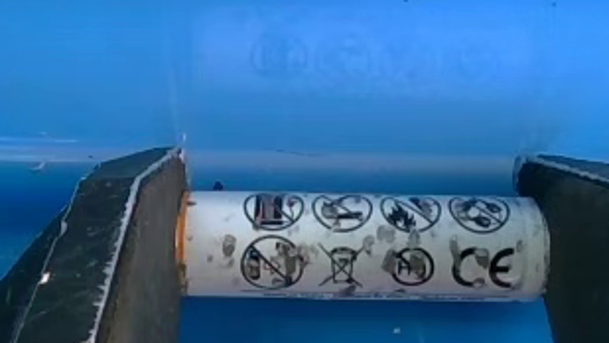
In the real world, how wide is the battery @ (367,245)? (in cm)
1.3 cm
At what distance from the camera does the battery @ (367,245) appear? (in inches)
3.7 in
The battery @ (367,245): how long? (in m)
0.044 m
